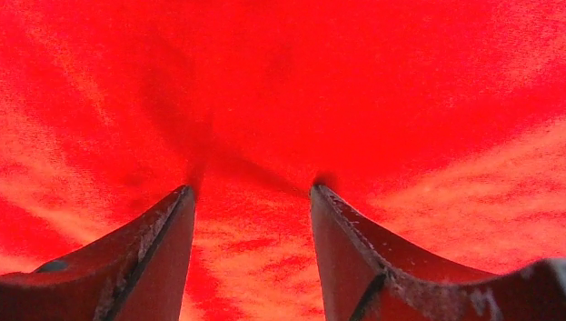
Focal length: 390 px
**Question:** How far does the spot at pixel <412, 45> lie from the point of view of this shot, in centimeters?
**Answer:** 12.0 cm

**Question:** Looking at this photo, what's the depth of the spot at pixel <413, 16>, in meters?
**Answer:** 0.115 m

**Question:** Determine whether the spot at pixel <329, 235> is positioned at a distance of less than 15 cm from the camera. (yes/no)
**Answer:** yes

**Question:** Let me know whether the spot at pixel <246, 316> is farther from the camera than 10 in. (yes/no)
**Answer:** no

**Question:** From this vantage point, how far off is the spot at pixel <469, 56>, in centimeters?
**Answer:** 12.2 cm

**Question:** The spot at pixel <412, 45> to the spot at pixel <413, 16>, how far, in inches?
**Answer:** 0.3 in

